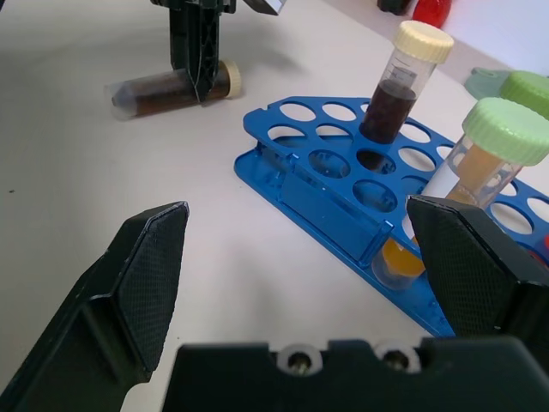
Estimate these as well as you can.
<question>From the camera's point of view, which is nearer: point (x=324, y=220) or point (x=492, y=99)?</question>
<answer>Should be point (x=492, y=99).</answer>
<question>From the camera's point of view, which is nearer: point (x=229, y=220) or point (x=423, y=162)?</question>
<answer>Should be point (x=229, y=220).</answer>
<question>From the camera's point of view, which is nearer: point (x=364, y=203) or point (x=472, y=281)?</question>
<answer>Should be point (x=472, y=281).</answer>
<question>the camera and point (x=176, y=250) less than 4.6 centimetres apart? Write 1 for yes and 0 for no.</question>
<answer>0</answer>
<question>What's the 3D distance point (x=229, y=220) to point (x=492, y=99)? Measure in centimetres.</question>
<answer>That's roughly 15.5 centimetres.</answer>
